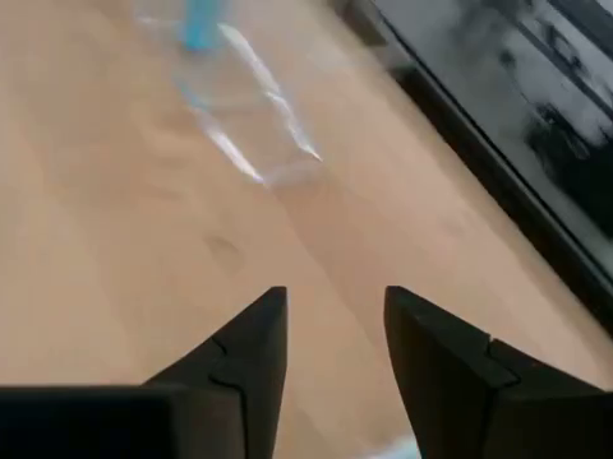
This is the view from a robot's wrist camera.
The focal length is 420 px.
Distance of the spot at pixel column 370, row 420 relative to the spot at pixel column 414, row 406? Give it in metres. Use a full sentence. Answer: The 3D distance between the spot at pixel column 414, row 406 and the spot at pixel column 370, row 420 comes to 0.102 metres.
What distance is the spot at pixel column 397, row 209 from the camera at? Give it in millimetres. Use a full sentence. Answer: From where the picture was taken, the spot at pixel column 397, row 209 is about 253 millimetres away.
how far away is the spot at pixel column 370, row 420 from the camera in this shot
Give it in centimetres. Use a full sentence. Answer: In camera coordinates, the spot at pixel column 370, row 420 has a depth of 17.8 centimetres.
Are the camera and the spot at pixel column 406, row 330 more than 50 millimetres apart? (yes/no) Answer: Yes
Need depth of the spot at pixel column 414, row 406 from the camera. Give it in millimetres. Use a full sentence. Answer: Relative to the camera, the spot at pixel column 414, row 406 sits at a depth of 87 millimetres.
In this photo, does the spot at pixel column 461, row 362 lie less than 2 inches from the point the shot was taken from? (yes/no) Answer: No
